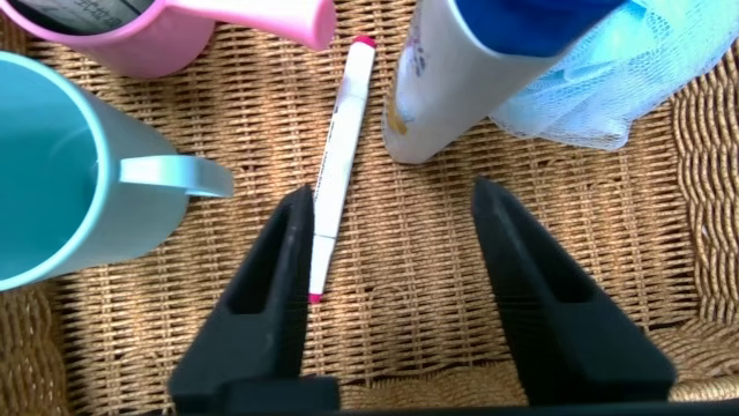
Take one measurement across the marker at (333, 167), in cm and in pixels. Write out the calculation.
Physical size ≈ 1.8 cm
Edge pixels: (321, 165), (351, 172)
Size in pixels = √((351 − 321)² + (172 − 165)²) = 31 px
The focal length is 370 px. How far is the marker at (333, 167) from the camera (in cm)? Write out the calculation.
Distance = focal length × physical size / size in pixels = 370 × 1.8 / 31 = 21.5 cm
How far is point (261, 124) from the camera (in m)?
0.222
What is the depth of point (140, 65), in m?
0.195
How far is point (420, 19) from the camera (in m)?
0.102
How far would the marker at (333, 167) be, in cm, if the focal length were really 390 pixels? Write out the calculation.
Distance = focal length × physical size / size in pixels = 390 × 1.8 / 31 = 22.6 cm
